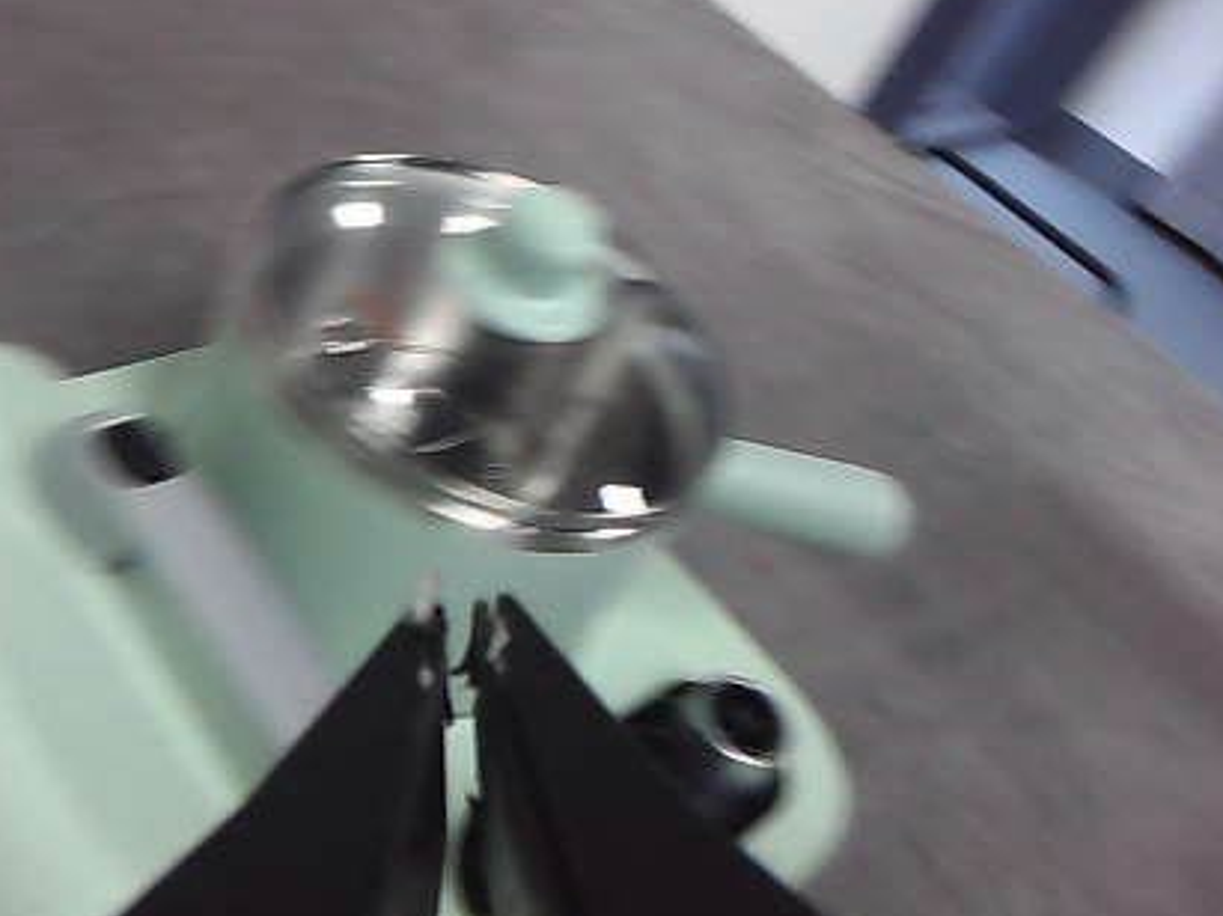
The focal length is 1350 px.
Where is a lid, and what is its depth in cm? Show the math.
Pixel: (450, 316)
Opposite edges: (274, 199), (695, 480)
Span in the image = √((695 − 274)² + (480 − 199)²) = 506 px
True span ≈ 15.2 cm
Distance = focal length × true span / span in the image = 1350 × 15.2 / 506 = 40.6 cm
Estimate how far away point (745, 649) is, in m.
0.471
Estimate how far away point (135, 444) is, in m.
0.341
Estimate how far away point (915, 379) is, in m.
0.765
